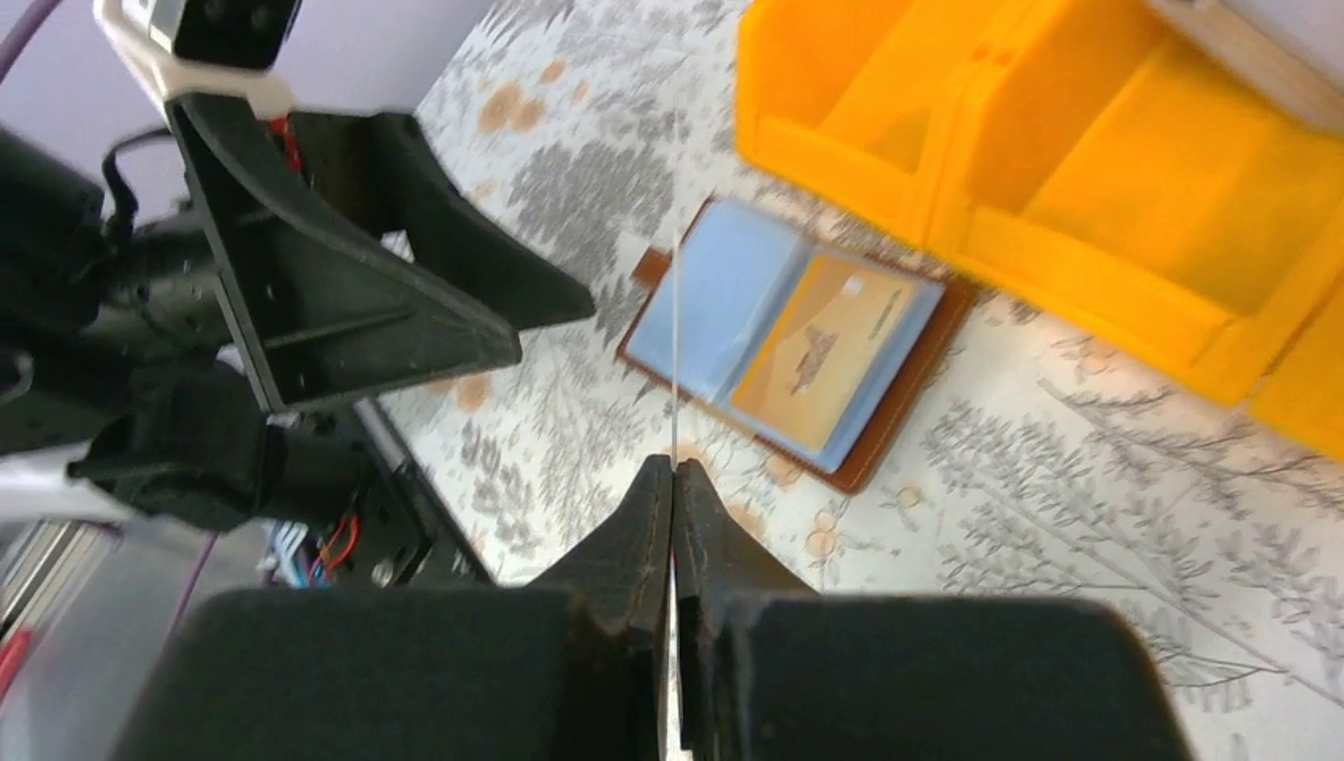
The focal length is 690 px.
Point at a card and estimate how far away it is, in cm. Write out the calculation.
Pixel: (847, 305)
Edges: (773, 429), (870, 266)
Size in the image = sqrt((870 - 773)^2 + (429 - 266)^2) = 190 px
Physical size: about 8.7 cm
Distance from the camera = focal length * physical size / size in the image = 690 * 8.7 / 190 = 31.6 cm
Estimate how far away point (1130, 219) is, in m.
0.27
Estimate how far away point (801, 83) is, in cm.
33.9
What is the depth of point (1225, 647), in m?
0.22
